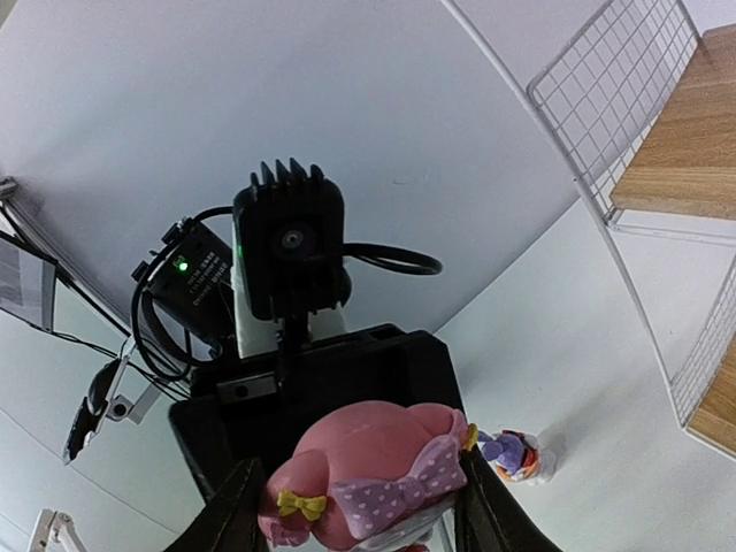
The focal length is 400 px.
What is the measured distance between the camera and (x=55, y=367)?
2.928 ft

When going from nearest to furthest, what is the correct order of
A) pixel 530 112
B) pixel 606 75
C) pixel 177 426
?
pixel 177 426 < pixel 530 112 < pixel 606 75

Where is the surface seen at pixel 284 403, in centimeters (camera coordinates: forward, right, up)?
(15.1, -3.0, -5.0)

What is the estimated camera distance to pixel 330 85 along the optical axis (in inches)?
20.27

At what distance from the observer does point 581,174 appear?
0.156 m

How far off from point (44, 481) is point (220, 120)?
1.730m

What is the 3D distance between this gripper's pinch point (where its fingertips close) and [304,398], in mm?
62

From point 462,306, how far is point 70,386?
43.12 inches

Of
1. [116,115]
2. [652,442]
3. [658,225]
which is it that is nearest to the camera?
[652,442]

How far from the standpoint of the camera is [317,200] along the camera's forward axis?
126mm

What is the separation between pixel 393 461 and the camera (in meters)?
0.079

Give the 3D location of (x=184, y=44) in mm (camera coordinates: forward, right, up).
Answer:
(469, -255, 339)

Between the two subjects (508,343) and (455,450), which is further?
(508,343)

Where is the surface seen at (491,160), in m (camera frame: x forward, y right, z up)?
(0.574, 0.205, 0.181)

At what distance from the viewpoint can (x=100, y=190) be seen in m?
0.530

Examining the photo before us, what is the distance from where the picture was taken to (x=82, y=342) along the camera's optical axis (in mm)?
682

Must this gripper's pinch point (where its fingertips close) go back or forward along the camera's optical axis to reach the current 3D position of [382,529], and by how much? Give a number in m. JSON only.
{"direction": "back", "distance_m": 0.022}

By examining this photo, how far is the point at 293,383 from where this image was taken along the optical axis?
15.0 centimetres

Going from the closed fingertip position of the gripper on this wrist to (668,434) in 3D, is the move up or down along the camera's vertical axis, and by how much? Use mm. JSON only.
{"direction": "down", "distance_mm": 86}

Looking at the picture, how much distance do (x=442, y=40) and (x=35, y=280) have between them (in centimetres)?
73.8

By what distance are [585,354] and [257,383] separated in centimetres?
38.3

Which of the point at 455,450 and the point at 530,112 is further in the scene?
the point at 530,112

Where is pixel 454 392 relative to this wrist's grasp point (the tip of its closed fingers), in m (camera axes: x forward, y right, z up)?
(0.051, 0.037, 0.008)

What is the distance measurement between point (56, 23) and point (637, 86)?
101.7cm

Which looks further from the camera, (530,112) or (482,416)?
(482,416)

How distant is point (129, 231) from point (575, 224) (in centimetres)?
70.8

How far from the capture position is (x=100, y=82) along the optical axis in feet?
1.539
